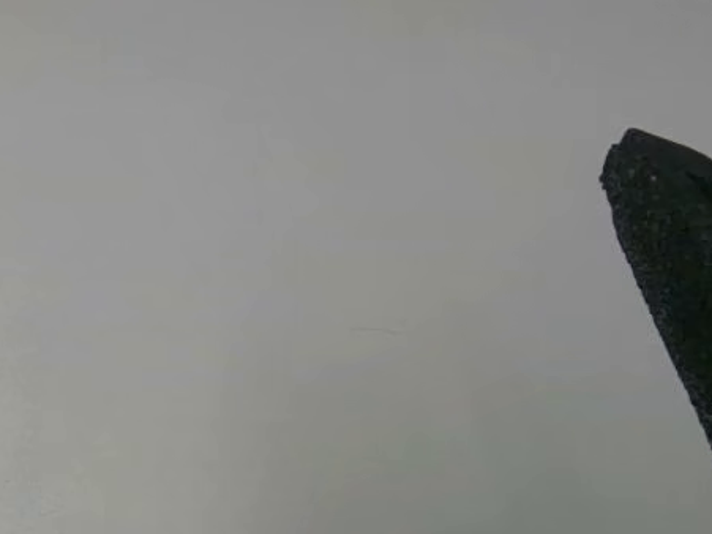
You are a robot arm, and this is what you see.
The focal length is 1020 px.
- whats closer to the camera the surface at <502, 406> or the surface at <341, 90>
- The surface at <502, 406> is in front.
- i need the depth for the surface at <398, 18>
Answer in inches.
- 14.2 inches.
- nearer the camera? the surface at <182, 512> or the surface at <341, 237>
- The surface at <182, 512> sits closer.
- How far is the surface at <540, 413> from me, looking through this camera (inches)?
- The surface at <540, 413> sits about 10.3 inches away.
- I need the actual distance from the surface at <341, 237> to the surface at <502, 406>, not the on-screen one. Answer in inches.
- About 2.5 inches apart.
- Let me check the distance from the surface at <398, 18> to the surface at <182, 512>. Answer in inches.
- Approximately 7.9 inches.
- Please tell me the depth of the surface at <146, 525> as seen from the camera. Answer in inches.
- Depth: 8.9 inches.
